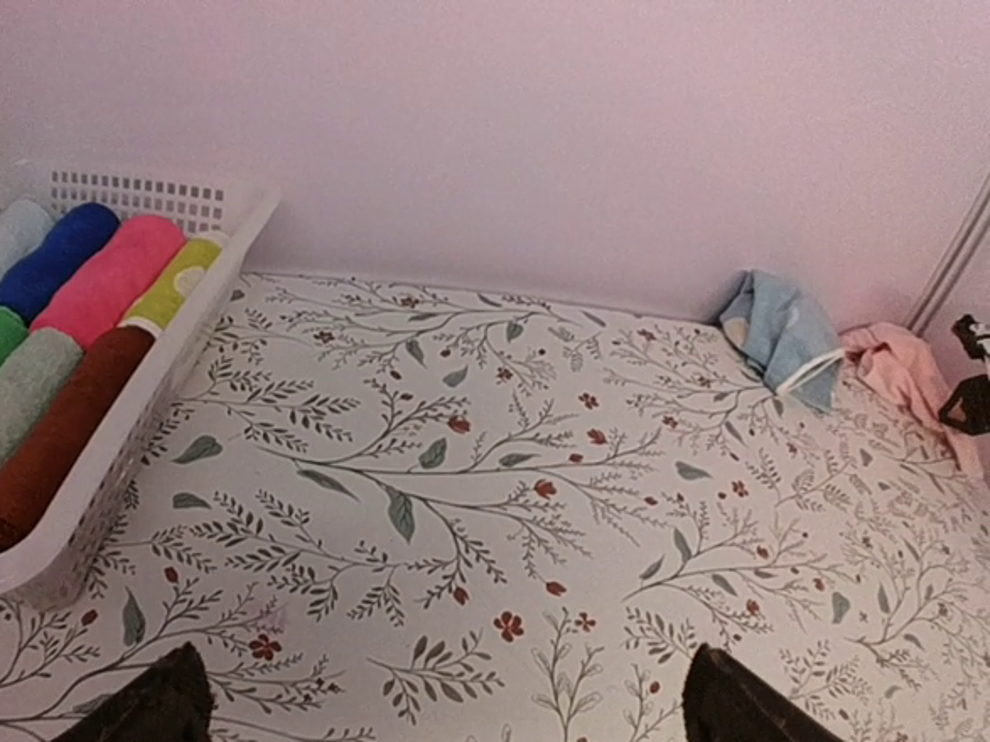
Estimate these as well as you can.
Prompt: If you faced the camera, which of your ears, right or left, would be farther from the light blue roll at pixel 24,223?
Response: Left

Prompt: Suppose the image is mirrored so that its top and bottom trade places. Is the pink roll at pixel 118,274 then on the right or left side?
Response: Left

Prompt: Is the right half of the image free of the dark blue roll at pixel 88,226?
Response: Yes

